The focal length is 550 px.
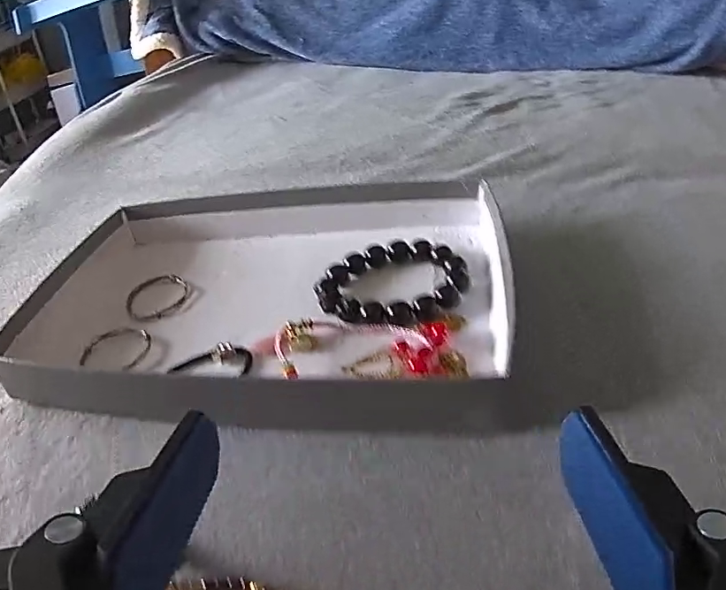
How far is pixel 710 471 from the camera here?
189 millimetres

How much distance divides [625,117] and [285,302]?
18.02 inches

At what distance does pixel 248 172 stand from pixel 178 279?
196 millimetres

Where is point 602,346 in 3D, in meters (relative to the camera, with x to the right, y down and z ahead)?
(0.125, 0.027, 0.265)

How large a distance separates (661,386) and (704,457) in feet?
0.154

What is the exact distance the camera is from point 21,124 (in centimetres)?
180.2

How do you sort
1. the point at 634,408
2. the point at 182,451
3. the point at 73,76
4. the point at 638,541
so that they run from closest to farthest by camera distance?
the point at 638,541 < the point at 182,451 < the point at 634,408 < the point at 73,76

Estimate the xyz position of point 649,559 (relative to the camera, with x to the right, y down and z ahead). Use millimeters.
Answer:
(44, 42, 69)

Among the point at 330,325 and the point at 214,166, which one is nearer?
the point at 330,325

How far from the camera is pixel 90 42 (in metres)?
1.656

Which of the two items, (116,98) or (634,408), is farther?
(116,98)

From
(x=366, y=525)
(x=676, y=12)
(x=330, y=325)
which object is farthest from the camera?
(x=676, y=12)

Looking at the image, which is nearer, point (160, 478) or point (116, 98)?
point (160, 478)

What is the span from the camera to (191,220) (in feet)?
1.326

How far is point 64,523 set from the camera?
72 mm

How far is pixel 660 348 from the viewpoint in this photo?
10.06 inches

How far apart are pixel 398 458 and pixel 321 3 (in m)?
0.920

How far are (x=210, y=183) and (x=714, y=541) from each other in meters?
0.516

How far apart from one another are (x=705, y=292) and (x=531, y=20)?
684 millimetres

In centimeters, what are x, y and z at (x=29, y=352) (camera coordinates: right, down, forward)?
(-21.2, 3.8, 29.8)

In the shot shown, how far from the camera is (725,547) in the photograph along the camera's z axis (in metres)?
0.063

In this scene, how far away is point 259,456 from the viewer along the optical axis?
237 mm

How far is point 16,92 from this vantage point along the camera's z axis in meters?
1.740
